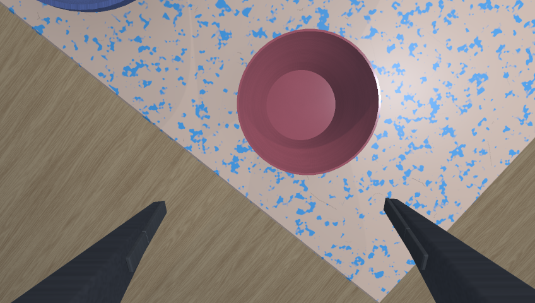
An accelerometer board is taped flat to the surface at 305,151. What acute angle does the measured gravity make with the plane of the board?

27 degrees.

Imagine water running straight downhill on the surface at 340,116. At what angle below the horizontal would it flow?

62 degrees.

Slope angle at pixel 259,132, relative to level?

64 degrees.

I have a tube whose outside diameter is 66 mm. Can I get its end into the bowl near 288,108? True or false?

True.

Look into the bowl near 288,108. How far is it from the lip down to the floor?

42 mm.

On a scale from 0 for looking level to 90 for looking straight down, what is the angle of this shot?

82 degrees.

